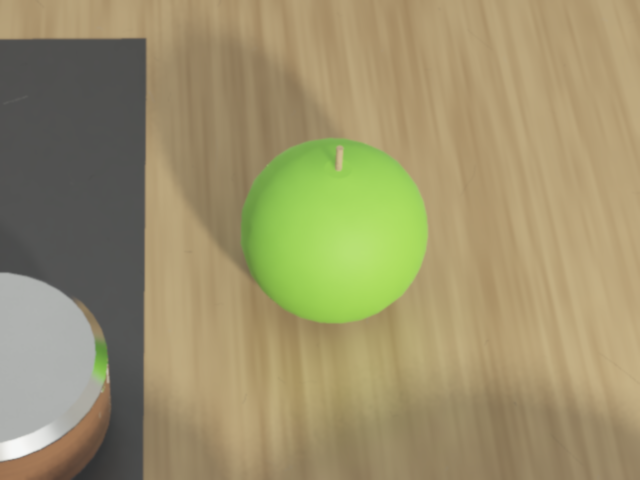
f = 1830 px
Give the depth of point (188, 401) relative to the camera. (in cm) Return JSON.
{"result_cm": 65.8}

Along the optical axis, what's the offset from point (366, 253) to point (69, 70)? (in cm) Return JSON.
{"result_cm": 13.3}

depth of point (313, 276)
(in cm) Return JSON.
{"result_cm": 64.6}

Point (61, 359) to point (188, 401), how far? (in cm) Return JSON.
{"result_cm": 5.6}

Could you check if point (11, 429) is closer to the camera than 100 cm? Return JSON.
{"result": true}

